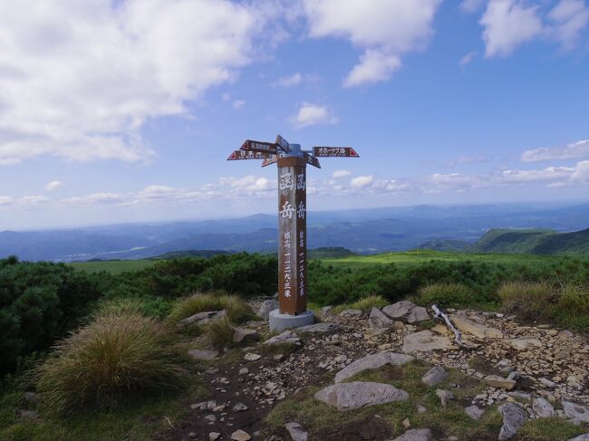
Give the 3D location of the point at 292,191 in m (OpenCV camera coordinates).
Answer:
(-0.04, -0.56, 7.51)

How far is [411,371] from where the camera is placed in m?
4.92

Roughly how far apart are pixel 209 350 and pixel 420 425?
4225mm

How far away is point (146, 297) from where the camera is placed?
10.7m

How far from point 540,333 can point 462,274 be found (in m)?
3.44

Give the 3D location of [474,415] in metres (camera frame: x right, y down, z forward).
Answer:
(1.74, 1.88, 3.76)

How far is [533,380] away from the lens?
180 inches

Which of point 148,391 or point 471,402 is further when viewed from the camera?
point 148,391

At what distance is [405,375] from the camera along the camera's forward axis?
4875mm

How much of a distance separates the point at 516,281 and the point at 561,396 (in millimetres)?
4529

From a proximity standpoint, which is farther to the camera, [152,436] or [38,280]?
[38,280]

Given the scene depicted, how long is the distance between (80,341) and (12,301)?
1850 mm

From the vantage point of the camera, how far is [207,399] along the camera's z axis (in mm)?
5141

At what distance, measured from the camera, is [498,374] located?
4719 mm

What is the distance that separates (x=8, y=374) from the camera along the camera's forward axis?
5.21 metres

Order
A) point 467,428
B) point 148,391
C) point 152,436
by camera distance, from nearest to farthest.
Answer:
point 467,428, point 152,436, point 148,391

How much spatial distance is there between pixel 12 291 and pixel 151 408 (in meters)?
3.51

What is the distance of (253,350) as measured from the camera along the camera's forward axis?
662cm

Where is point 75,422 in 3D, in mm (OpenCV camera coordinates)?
(-2547, 2352, 4527)

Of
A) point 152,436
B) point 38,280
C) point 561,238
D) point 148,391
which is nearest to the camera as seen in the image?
point 152,436

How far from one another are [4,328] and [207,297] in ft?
14.8

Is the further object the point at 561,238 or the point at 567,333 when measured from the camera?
the point at 561,238

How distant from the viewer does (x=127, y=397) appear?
4934 mm
